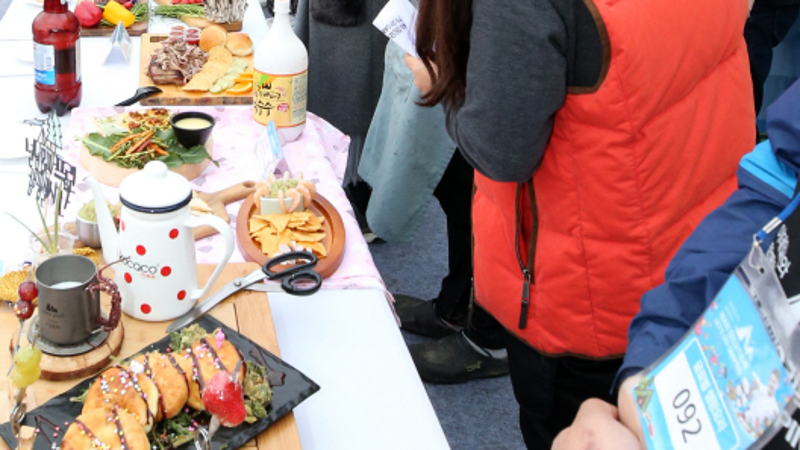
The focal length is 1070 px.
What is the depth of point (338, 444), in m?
1.099
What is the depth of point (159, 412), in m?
1.013
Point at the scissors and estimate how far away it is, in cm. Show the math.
Location: (273, 271)
Edge pixels: (170, 325), (315, 262)
Apparent size = √((315 − 170)² + (325 − 262)²) = 158 px
Real size ≈ 19.1 cm
Distance = focal length × real size / apparent size = 1070 × 19.1 / 158 = 129.3 cm
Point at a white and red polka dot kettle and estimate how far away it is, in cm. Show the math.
Location: (161, 244)
Edge pixels: (158, 161), (164, 318)
Apparent size = √((164 − 158)² + (318 − 161)²) = 157 px
Real size ≈ 17.0 cm
Distance = focal length × real size / apparent size = 1070 × 17.0 / 157 = 115.9 cm
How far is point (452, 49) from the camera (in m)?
1.201
